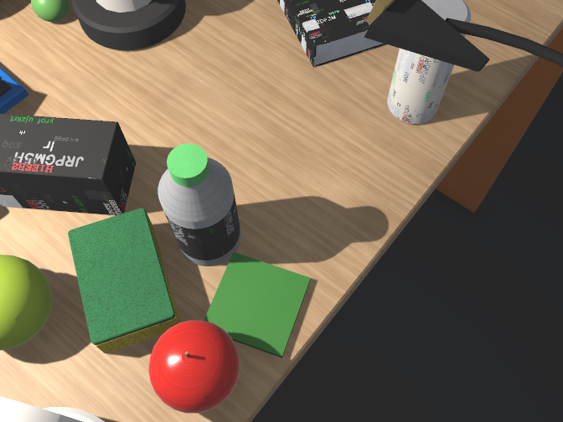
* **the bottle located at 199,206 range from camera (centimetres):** 45.4
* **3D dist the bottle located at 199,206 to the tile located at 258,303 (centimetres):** 11.7
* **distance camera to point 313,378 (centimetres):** 136.5
